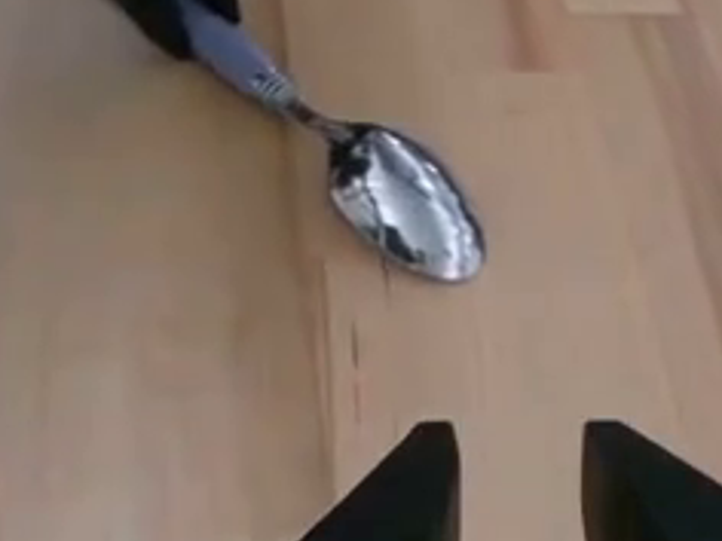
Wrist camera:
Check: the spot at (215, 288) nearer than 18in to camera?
yep
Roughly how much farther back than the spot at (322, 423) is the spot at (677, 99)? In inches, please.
2.6in
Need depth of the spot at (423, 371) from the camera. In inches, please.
10.0in
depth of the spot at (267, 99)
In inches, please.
11.4in
